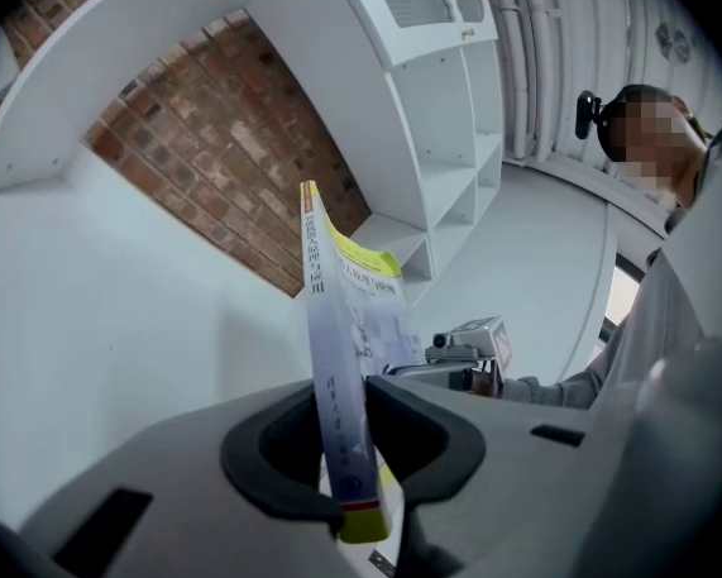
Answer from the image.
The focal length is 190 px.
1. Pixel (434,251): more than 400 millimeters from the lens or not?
yes
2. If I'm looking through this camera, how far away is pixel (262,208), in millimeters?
about 475 millimeters
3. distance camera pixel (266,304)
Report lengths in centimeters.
about 48.2 centimeters
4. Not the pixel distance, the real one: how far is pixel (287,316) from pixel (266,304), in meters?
about 0.089 meters
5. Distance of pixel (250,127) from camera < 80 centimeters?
yes
